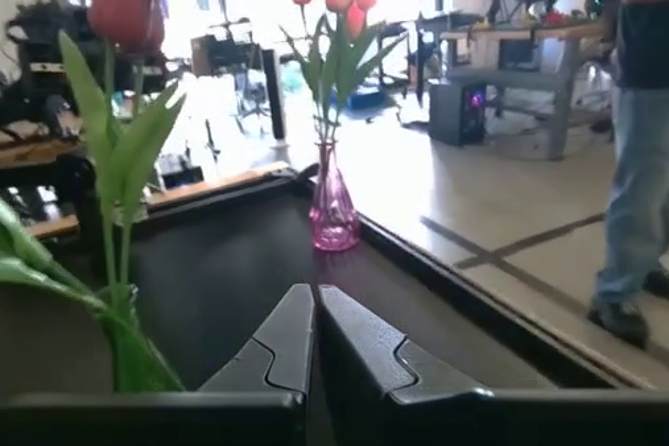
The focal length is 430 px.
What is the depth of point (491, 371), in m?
0.402
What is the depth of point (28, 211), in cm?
71.9
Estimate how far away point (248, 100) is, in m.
3.986
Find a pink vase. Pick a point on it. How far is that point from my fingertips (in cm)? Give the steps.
Where the fingertips would meet: at (322, 307), depth ≈ 10.9 cm
Pink vase: at (334, 218), depth ≈ 57.8 cm
Ahead = object depth - fingertip depth = 57.8 - 10.9 = 46.9 cm
Right of the fingertips ≈ 6.2 cm
Down from the fingertips ≈ -4.0 cm
Total distance = √(ahead² + right² + down²) = √(46.9² + 6.2² + (-4.0)²) = 47.5 cm
